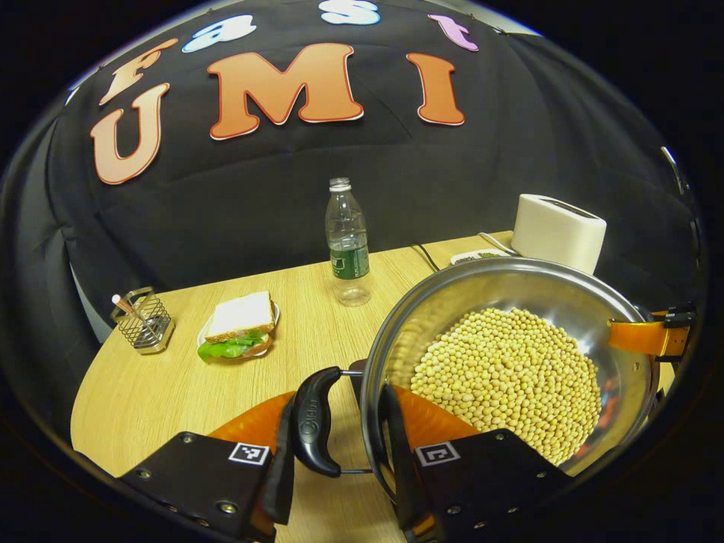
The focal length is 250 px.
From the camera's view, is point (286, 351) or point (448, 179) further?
point (448, 179)

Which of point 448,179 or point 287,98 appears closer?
point 287,98

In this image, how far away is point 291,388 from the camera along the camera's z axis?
0.25m

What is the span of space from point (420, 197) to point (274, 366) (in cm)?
49.4

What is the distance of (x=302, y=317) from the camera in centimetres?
36.9

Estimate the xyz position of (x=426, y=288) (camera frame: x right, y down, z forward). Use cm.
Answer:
(4.7, 1.4, 17.1)

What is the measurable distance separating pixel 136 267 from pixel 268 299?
1.781 ft

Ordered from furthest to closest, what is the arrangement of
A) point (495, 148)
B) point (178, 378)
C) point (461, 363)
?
1. point (495, 148)
2. point (178, 378)
3. point (461, 363)

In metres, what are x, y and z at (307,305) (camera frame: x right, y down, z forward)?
(-0.092, 0.065, 0.397)

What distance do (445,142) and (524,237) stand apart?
301 millimetres

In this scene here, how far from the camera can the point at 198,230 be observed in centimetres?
50.0

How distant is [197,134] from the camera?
1.210 feet

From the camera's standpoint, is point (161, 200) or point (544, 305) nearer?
point (544, 305)

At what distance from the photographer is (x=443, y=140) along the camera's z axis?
0.47m

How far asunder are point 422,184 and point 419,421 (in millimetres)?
541

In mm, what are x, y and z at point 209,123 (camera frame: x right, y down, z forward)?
(-334, -388, 363)

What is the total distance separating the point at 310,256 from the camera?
0.58m

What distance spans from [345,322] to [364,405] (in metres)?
0.25

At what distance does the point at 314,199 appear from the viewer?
0.50 metres

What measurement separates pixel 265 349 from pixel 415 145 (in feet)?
1.77

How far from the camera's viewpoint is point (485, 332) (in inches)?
7.53

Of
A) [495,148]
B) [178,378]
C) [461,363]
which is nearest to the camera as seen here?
[461,363]

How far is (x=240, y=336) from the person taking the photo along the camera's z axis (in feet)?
0.95
